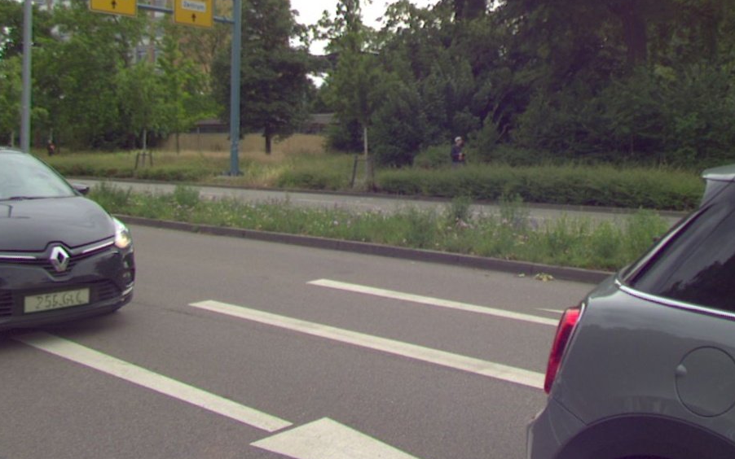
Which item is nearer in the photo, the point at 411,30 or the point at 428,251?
the point at 428,251

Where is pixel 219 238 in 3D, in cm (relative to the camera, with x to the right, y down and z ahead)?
(-220, 11, 1241)

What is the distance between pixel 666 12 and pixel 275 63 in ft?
82.8

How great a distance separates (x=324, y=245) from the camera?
10.8 meters

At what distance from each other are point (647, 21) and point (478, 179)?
13.9 m

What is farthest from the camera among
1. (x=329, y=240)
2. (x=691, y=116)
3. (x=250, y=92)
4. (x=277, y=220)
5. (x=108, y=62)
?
(x=108, y=62)

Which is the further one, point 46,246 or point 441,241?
point 441,241

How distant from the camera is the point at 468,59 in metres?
43.5

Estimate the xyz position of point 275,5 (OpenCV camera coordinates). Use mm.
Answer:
(-5361, -12764, 46961)

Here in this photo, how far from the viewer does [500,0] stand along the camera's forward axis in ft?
93.6

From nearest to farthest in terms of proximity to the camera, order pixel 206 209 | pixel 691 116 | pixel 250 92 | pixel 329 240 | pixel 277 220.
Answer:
pixel 329 240 → pixel 277 220 → pixel 206 209 → pixel 691 116 → pixel 250 92

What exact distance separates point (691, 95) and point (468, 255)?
18726 millimetres

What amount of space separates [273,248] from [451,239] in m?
2.46

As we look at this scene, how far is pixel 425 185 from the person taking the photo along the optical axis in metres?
23.6

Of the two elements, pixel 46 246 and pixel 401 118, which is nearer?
pixel 46 246

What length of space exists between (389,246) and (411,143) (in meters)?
26.5

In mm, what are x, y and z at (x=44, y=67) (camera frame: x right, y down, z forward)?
(-22128, -10895, 56273)

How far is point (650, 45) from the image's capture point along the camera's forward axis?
35.1m

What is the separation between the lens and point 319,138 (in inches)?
2207

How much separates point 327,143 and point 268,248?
147 ft

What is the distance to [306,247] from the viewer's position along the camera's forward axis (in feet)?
36.2

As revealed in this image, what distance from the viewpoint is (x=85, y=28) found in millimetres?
57626

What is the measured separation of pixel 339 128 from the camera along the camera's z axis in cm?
5791
